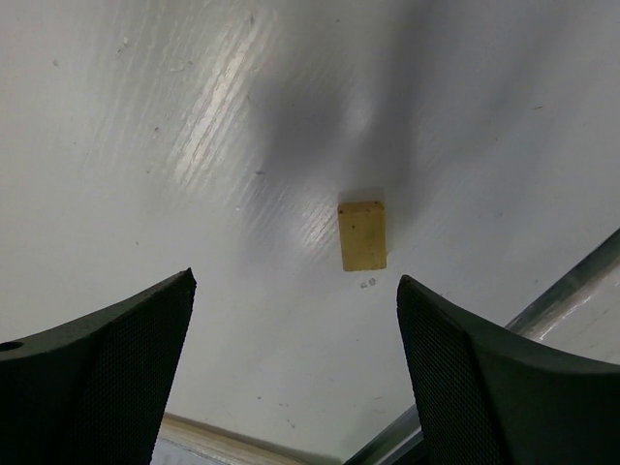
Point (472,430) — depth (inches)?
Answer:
3.1
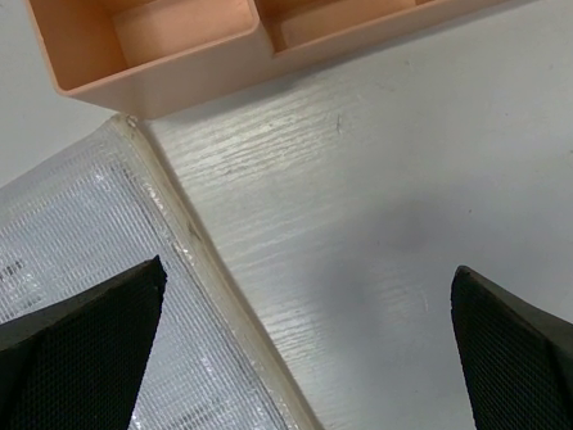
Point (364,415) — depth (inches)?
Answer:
11.3
